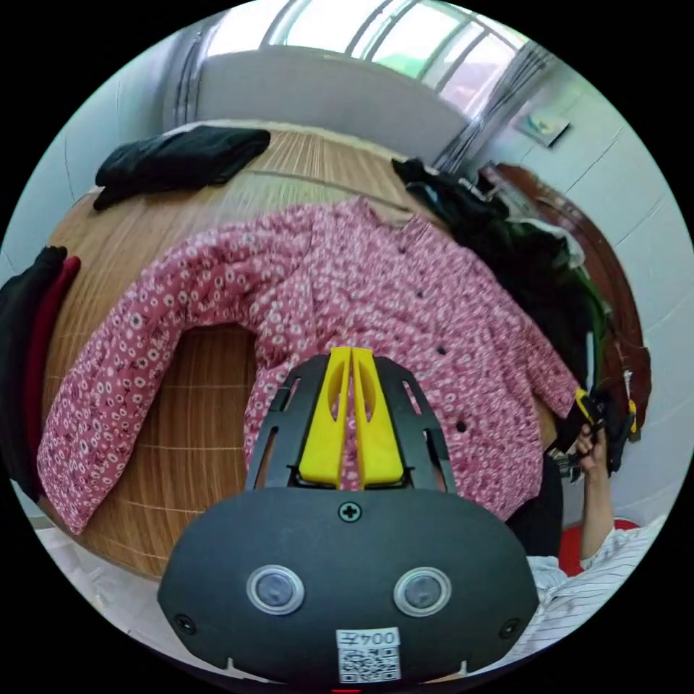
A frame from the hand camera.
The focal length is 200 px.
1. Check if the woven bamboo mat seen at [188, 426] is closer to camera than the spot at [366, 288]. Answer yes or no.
yes
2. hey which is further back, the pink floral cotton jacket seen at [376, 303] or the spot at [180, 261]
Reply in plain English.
Of the pink floral cotton jacket seen at [376, 303] and the spot at [180, 261], the one farther from the camera is the pink floral cotton jacket seen at [376, 303].
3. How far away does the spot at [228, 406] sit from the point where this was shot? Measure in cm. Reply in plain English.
The spot at [228, 406] sits 19.7 centimeters from the camera.
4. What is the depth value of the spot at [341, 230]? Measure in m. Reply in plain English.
The spot at [341, 230] has a depth from the camera of 0.317 meters.
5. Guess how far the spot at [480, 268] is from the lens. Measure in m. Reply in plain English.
The z-distance from the camera to the spot at [480, 268] is 0.431 meters.
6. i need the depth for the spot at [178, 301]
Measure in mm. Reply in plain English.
The distance from the camera to the spot at [178, 301] is 150 millimeters.
